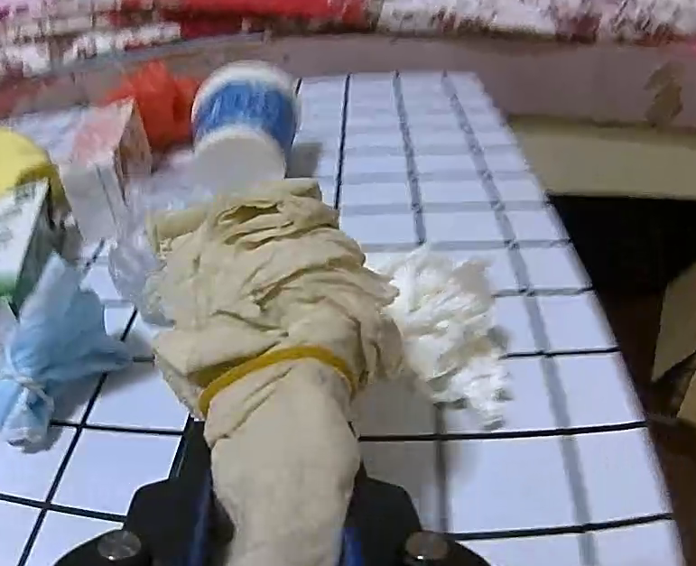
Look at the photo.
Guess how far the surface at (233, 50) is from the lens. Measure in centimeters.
55.3 cm
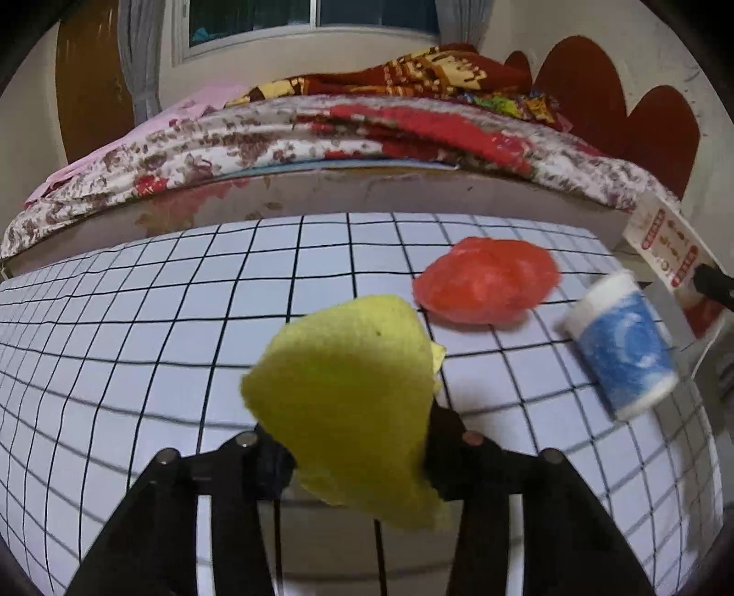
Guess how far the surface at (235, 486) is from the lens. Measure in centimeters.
5.7 cm
